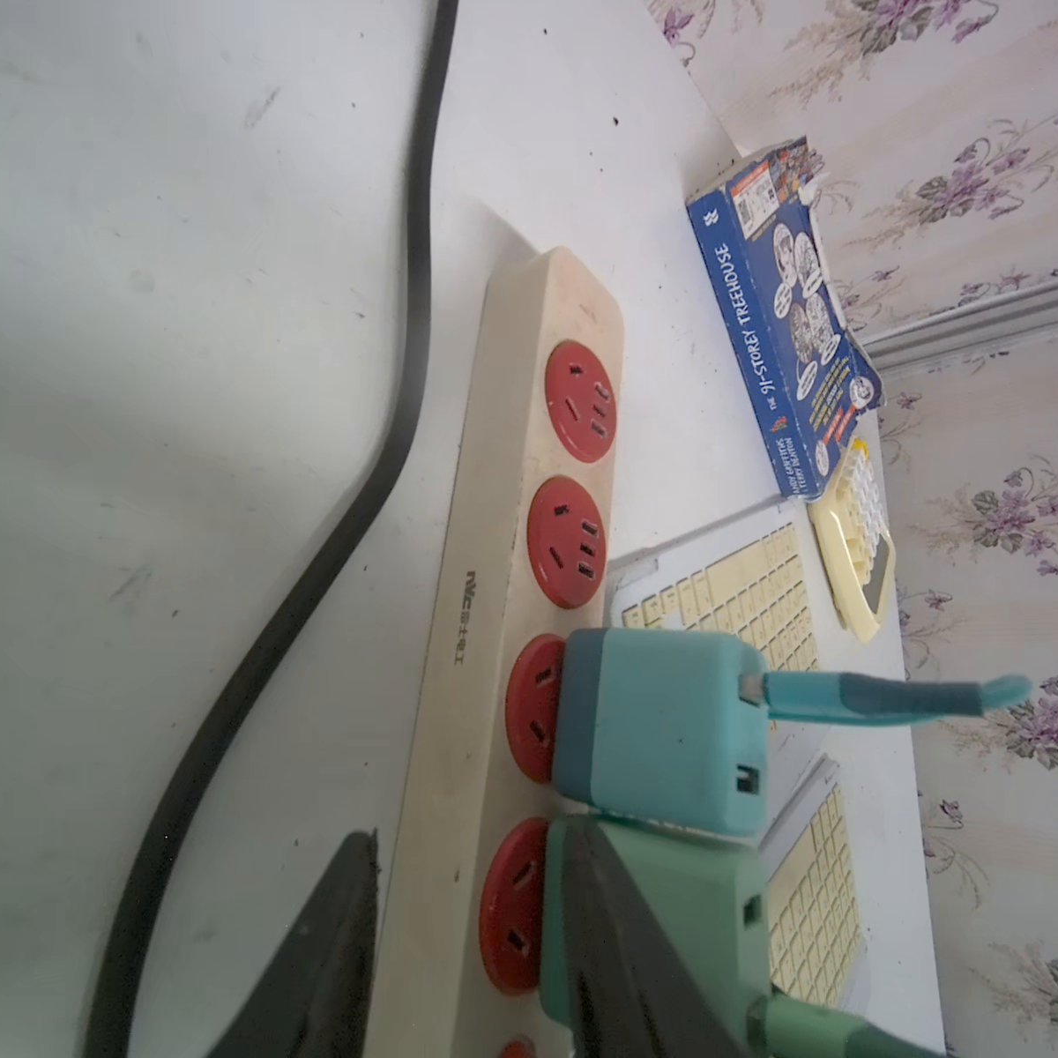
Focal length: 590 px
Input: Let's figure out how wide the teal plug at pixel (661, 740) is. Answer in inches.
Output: 2.0 inches
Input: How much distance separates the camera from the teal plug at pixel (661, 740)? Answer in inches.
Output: Approximately 5.4 inches.
